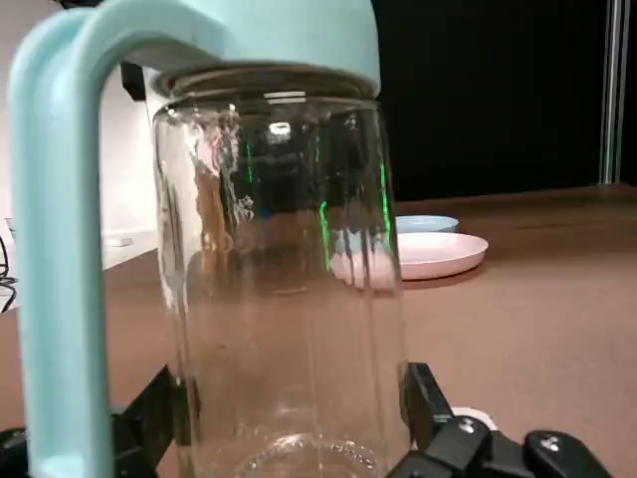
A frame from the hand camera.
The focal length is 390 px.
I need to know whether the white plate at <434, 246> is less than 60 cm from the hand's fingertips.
Yep
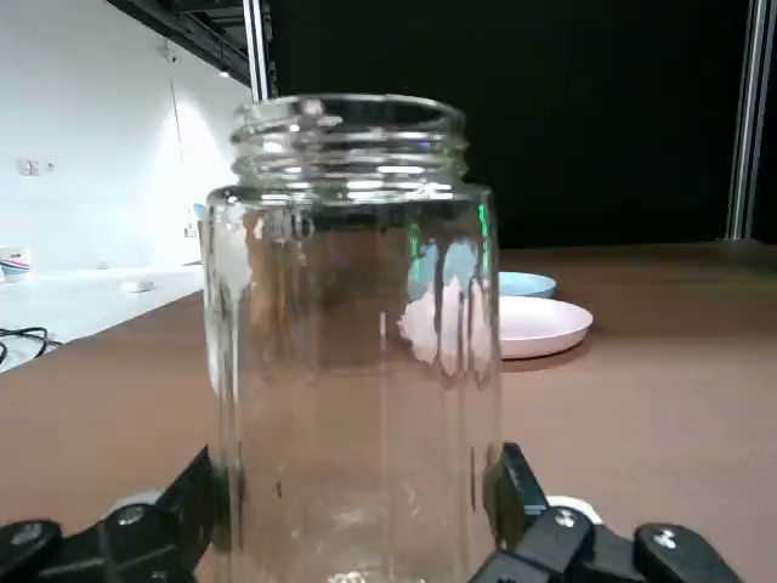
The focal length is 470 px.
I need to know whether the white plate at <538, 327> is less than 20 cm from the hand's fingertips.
Nope
